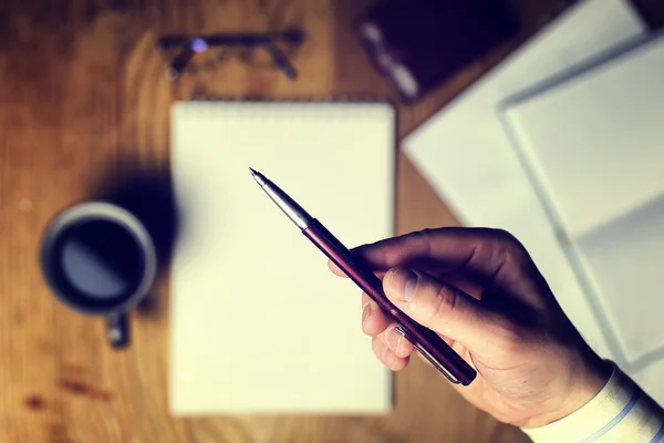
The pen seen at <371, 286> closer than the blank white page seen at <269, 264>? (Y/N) Y.
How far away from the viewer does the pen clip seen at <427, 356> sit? About 19.9 in.
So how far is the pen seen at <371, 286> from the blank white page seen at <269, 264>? About 5.0 in.
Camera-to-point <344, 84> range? About 24.0 in.
